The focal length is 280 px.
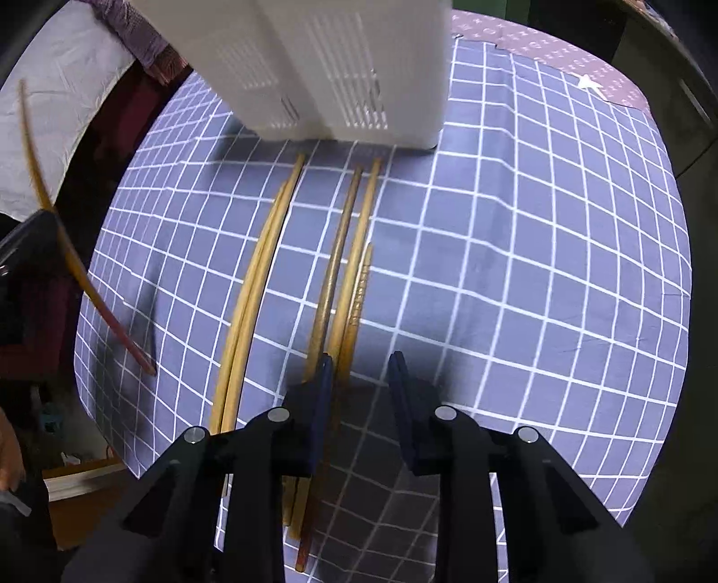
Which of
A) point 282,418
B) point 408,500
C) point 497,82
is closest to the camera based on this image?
point 282,418

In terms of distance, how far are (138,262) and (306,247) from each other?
6.75 inches

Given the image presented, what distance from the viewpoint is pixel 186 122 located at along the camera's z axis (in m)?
0.214

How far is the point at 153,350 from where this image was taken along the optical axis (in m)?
0.171

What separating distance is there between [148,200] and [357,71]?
9.13 inches

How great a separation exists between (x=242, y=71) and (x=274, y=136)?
6.8 centimetres

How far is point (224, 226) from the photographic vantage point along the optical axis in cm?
17.0

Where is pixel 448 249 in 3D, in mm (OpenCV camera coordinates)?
(47, -24, 136)

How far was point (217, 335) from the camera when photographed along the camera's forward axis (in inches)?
6.23

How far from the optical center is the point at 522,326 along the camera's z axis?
122 millimetres

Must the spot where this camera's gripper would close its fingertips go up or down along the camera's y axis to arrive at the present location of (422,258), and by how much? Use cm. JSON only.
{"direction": "up", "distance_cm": 5.6}

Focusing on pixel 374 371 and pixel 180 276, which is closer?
pixel 374 371

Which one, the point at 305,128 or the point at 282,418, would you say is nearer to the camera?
the point at 282,418

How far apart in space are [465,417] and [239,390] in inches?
5.04

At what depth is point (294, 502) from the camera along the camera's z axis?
129mm

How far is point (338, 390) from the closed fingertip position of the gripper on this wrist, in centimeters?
1.8

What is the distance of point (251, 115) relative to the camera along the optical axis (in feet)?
0.470

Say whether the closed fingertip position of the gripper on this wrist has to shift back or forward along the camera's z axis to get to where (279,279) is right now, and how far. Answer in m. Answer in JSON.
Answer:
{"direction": "forward", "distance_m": 0.025}

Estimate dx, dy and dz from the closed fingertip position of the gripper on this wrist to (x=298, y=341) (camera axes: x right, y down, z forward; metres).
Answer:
(-0.033, -0.012, 0.017)

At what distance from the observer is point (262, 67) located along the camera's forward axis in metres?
0.097

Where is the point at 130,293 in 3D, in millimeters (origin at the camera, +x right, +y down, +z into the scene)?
(-204, -2, 187)

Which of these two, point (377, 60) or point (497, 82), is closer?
point (377, 60)

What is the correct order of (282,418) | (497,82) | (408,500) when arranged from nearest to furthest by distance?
(282,418) → (408,500) → (497,82)

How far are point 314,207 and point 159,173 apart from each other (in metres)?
0.197

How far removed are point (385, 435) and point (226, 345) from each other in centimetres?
10.5

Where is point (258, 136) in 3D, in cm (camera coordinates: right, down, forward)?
(-7.6, -12.4, 17.9)

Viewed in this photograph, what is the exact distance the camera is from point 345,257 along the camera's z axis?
0.482ft
